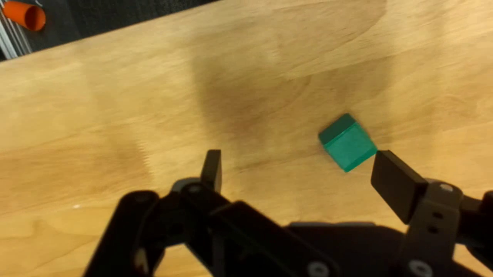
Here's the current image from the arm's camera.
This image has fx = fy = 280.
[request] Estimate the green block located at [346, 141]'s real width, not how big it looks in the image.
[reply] Somewhere near 3.3 cm.
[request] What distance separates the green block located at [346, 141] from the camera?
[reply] Somewhere near 23.4 cm.
